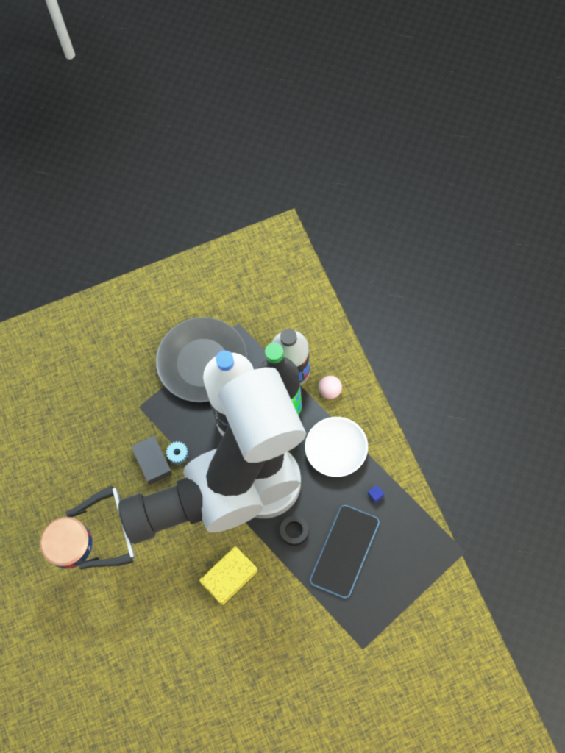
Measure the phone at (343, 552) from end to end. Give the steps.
Actual span ≈ 15.8 cm
Opposite edges: (328, 591), (361, 511)
Span in the image = √((361 - 328)² + (591 - 511)²) = 87 px
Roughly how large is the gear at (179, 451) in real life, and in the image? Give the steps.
Actual span ≈ 4.0 cm
Opposite edges: (168, 459), (186, 447)
Span in the image = √((186 - 168)² + (459 - 447)²) = 22 px
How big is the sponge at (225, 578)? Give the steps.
Actual span ≈ 9.1 cm
Opposite edges: (210, 593), (247, 558)
Span in the image = √((247 - 210)² + (593 - 558)²) = 51 px
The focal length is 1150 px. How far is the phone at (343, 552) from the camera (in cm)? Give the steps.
Depth = focal length × actual span / span in the image = 1150 × 15.8 / 87 = 208.9 cm
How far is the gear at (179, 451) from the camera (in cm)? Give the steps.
Depth = focal length × actual span / span in the image = 1150 × 4.0 / 22 = 209.1 cm
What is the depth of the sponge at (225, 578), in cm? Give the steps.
Depth = focal length × actual span / span in the image = 1150 × 9.1 / 51 = 205.2 cm
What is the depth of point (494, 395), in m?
2.846
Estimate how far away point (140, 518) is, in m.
1.935
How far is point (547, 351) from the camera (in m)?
2.881
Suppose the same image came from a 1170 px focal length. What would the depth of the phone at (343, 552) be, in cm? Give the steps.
Depth = focal length × actual span / span in the image = 1170 × 15.8 / 87 = 212.5 cm
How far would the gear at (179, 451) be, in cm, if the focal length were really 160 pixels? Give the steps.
Depth = focal length × actual span / span in the image = 160 × 4.0 / 22 = 29.1 cm
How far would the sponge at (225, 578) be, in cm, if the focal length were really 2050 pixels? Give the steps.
Depth = focal length × actual span / span in the image = 2050 × 9.1 / 51 = 365.8 cm
